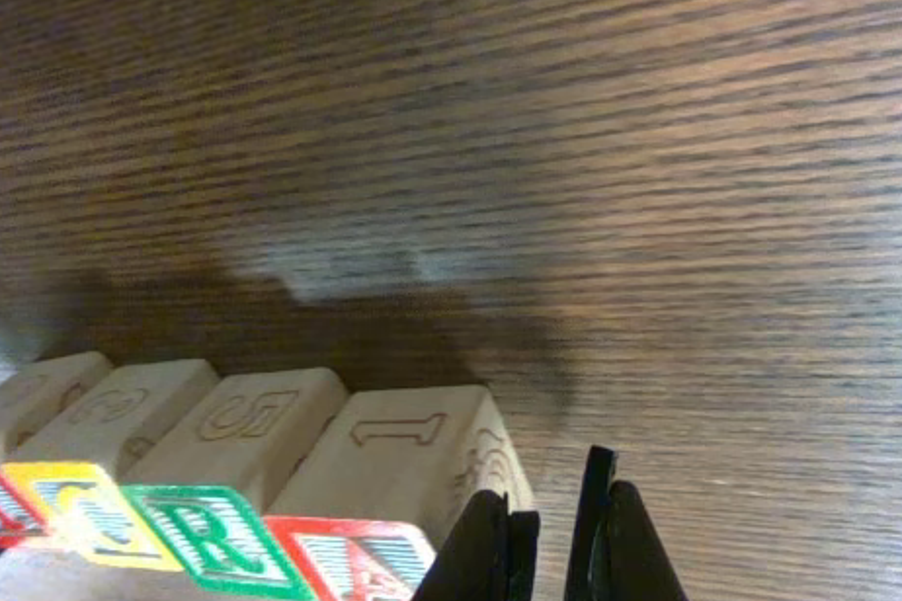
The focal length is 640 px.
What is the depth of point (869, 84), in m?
0.070
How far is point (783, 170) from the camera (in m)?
0.078
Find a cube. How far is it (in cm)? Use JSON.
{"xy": [73, 461], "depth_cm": 11.3}
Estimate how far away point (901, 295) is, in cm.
8.2
